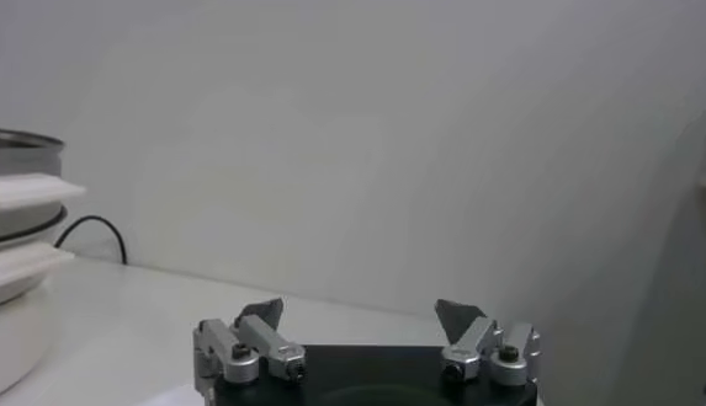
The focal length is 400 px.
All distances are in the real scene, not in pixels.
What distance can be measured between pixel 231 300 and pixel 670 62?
698 mm

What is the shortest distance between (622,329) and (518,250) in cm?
19.8

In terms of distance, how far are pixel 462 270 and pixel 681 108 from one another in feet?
1.198

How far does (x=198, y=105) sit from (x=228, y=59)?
0.085 metres

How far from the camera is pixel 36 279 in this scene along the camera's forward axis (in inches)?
14.19

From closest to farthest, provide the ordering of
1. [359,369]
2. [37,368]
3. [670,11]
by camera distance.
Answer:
1. [359,369]
2. [37,368]
3. [670,11]

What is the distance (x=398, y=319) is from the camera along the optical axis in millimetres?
628

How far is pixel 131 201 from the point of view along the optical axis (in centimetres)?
67.0

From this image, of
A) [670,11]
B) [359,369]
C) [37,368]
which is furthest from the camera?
[670,11]

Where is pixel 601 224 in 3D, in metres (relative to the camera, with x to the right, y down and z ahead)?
(0.359, 0.031, 0.589)

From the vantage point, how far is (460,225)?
0.611m

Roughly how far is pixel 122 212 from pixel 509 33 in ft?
2.190

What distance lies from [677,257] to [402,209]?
398mm

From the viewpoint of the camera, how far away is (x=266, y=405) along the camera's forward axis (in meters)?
0.125

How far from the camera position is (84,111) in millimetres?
657

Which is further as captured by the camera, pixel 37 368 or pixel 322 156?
pixel 322 156

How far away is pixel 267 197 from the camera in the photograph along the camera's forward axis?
64.1 cm

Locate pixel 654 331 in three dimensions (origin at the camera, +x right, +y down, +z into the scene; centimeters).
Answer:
(45.0, 19.2, 60.4)

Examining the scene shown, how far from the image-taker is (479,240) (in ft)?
2.005

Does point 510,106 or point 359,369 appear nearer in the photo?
point 359,369

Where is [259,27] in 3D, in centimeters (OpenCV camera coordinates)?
(-14.2, -26.4, 60.9)

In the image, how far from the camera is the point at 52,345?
17.08 inches

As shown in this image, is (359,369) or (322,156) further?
(322,156)
